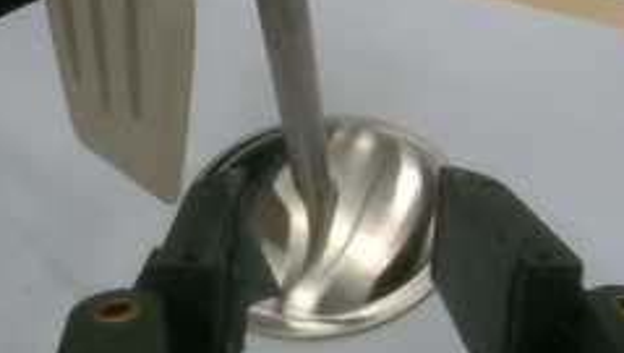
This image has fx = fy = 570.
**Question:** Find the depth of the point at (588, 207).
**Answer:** The range from the camera to the point at (588, 207) is 0.281m.

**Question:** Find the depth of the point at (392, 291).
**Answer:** The range from the camera to the point at (392, 291) is 0.255m.

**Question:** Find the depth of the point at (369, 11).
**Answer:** The range from the camera to the point at (369, 11) is 0.433m.

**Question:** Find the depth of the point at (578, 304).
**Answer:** The range from the camera to the point at (578, 304) is 0.073m.

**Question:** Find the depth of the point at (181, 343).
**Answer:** The range from the camera to the point at (181, 343) is 0.074m.

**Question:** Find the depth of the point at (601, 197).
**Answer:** The range from the camera to the point at (601, 197) is 0.284m.

